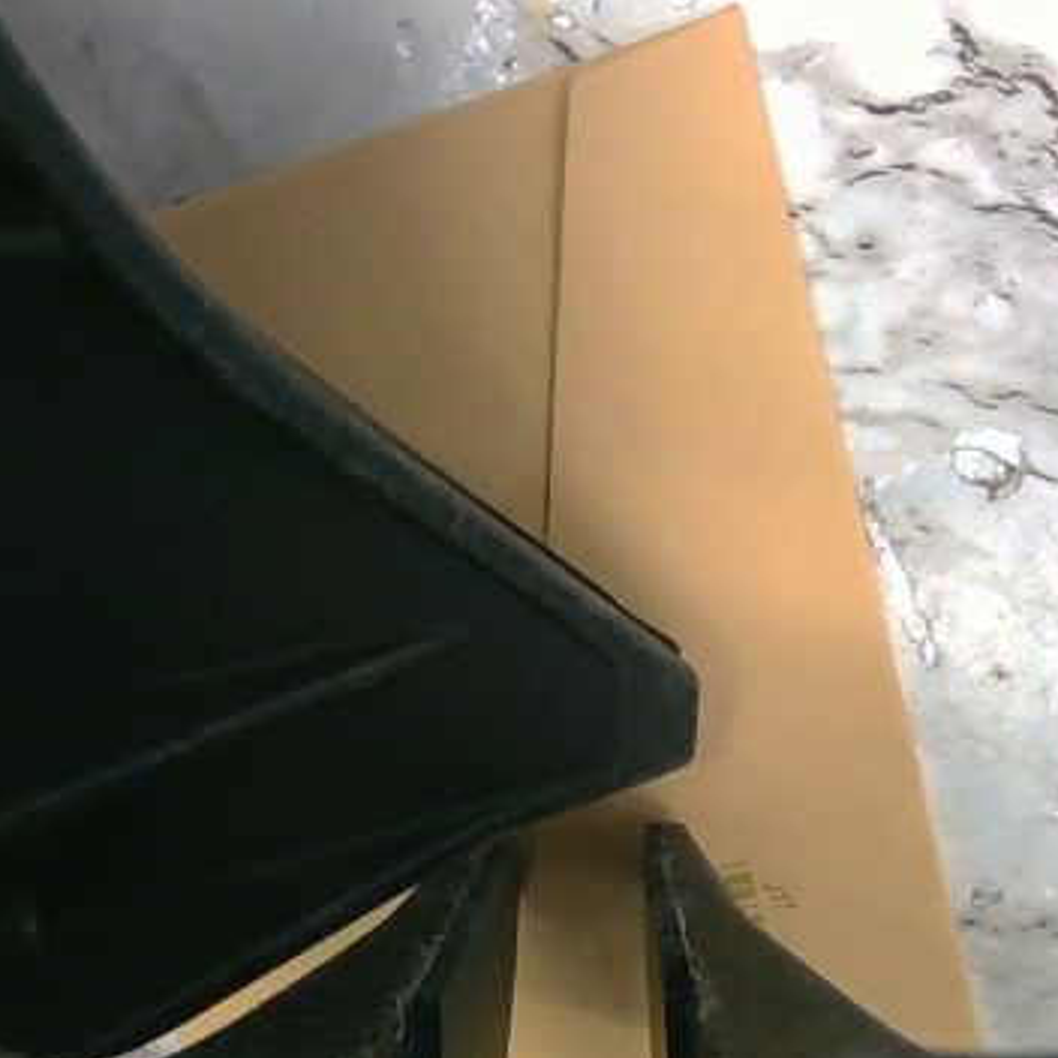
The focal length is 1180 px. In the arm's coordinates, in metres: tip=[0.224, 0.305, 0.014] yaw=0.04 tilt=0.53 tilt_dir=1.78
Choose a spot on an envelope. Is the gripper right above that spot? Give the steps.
Envelope: pixel (704, 422)
Spot straight below the gripper: (580, 840)
Offset right in the picture ≈ 0.016 m
Offset up in the picture ≈ 0.052 m
Picture right, in the arm's axes = (cos(yaw), sin(yaw)) = (cos(0.04), sin(0.04)) = (0.999, 0.040)
Picture up, in the arm's axes = (-sin(yaw), cos(yaw)) = (-0.040, 0.999)
Move = offset right · picture right + offset up · picture up = 0.016 · (0.999, 0.040) + 0.052 · (-0.040, 0.999) = (0.014, 0.053) m
Goal = tip + move = (0.224, 0.305) + (0.014, 0.053) = (0.238, 0.358) m
Distance to move = √(0.014² + 0.053²) = 0.055 m
Lined up (within 0.02 m)? 0.055 ≥ 0.02, so no
